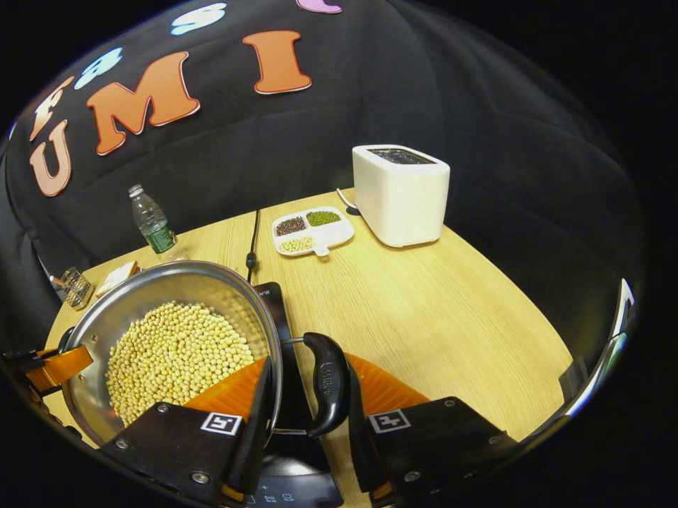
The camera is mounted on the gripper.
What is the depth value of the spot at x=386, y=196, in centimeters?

31.2 cm

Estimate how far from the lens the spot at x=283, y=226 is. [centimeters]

45.2 cm

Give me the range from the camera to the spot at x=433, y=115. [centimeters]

56.5 cm

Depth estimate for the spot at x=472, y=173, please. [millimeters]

616 mm

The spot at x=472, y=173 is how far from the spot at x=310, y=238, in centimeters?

61.5 cm

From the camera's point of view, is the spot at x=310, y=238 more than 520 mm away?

no

